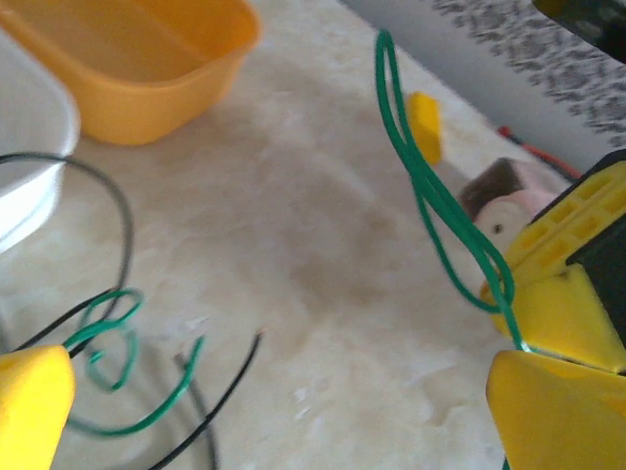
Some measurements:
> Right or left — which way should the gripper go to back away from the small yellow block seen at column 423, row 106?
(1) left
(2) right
(1) left
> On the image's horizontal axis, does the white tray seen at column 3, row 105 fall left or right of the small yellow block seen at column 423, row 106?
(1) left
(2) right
(1) left
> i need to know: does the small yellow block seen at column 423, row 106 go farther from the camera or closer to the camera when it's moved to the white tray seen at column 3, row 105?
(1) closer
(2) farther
(1) closer
